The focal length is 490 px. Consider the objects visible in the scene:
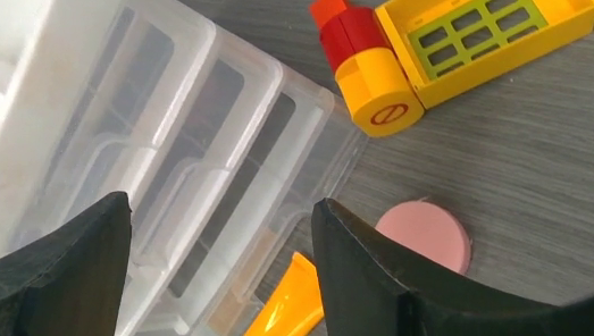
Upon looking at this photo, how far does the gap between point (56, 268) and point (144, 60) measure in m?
0.17

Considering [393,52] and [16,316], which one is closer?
[16,316]

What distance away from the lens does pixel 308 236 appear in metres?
0.36

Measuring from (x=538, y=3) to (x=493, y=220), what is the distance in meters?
0.13

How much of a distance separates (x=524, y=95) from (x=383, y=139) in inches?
3.44

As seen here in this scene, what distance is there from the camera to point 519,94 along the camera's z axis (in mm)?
307

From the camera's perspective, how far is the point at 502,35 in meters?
0.31

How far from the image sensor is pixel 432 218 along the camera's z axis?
305 mm

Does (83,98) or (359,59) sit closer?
(83,98)

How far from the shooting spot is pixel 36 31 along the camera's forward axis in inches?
7.33

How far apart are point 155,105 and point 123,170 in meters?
0.04

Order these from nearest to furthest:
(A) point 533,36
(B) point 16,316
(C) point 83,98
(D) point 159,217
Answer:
(B) point 16,316, (C) point 83,98, (A) point 533,36, (D) point 159,217

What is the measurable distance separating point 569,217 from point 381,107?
4.53 inches

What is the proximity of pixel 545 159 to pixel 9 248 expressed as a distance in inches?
11.49

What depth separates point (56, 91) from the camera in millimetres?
205

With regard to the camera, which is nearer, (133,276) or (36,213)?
(36,213)

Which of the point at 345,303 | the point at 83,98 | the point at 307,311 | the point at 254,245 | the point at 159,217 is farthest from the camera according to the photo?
the point at 254,245

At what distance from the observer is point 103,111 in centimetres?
23.4

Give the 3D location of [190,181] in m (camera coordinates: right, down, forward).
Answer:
(-0.069, 0.008, 0.310)

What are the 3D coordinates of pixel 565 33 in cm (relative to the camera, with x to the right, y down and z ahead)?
(14.4, -7.4, 28.5)

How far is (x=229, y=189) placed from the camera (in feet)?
1.33

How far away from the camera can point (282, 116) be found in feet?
1.22

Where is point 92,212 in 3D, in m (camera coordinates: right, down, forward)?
(-0.052, 0.011, 0.119)
